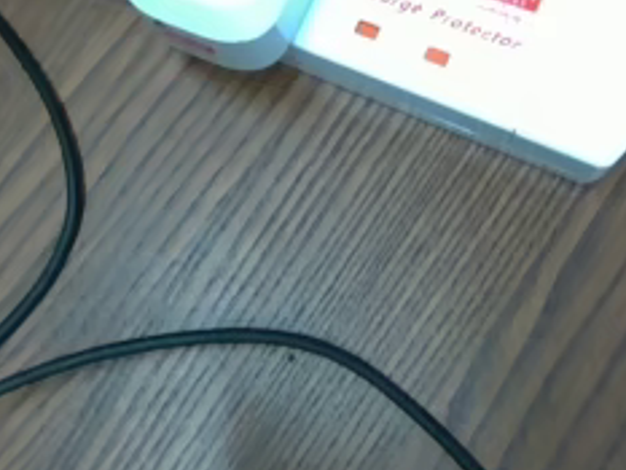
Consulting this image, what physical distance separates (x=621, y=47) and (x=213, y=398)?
160mm

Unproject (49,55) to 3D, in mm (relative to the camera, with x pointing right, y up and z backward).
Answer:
(-94, 64, -300)

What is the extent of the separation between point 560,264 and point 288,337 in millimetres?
85

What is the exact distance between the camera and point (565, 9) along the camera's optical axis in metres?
0.262

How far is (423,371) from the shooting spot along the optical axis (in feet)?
0.896

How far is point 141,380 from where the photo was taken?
0.278 metres

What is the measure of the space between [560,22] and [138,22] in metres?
0.138

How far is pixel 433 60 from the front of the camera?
0.864 ft

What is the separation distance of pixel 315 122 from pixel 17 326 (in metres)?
0.120

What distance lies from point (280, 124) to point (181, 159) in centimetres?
3.5

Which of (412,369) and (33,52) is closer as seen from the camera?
(412,369)

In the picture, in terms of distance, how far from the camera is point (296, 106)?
0.954 ft

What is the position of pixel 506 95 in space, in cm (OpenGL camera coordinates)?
(5.5, 4.1, -26.0)

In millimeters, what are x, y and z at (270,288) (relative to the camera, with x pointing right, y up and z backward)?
(-15, -17, -281)

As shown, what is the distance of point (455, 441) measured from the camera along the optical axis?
0.267 metres

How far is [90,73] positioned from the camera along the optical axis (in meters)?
0.298

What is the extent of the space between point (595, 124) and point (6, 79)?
194mm

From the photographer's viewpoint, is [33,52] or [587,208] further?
[33,52]

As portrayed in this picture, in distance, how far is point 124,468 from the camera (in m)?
0.274

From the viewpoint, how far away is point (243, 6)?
0.787ft
